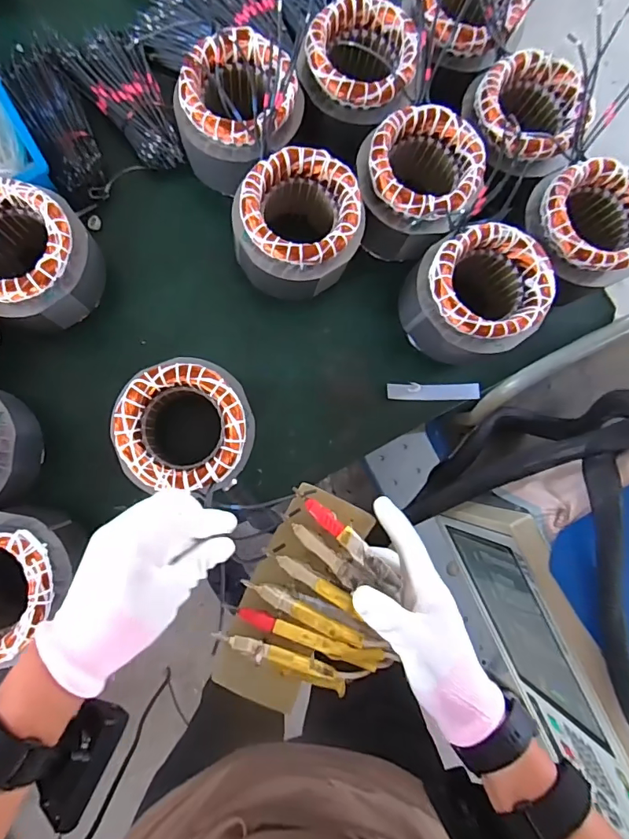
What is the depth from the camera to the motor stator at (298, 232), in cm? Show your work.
Edge pixels: (297, 146), (297, 300)
True size across the line of sight ~ 18.3 cm
Size in pixels = 300 - 146 = 154 px
Focal length ~ 460 px
Depth = focal length * true size / size in pixels = 460 * 18.3 / 154 = 54.7 cm
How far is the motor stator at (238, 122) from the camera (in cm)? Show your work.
Edge pixels: (232, 27), (232, 197)
True size across the line of sight ~ 20.9 cm
Size in pixels = 197 - 27 = 170 px
Depth = focal length * true size / size in pixels = 460 * 20.9 / 170 = 56.6 cm
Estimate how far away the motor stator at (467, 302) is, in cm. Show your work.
Edge pixels: (399, 295), (555, 294)
True size across the line of sight ~ 18.6 cm
Size in pixels = sqrt((555 - 399)**2 + (295 - 294)**2) = 156 px
Depth = focal length * true size / size in pixels = 460 * 18.6 / 156 = 54.8 cm
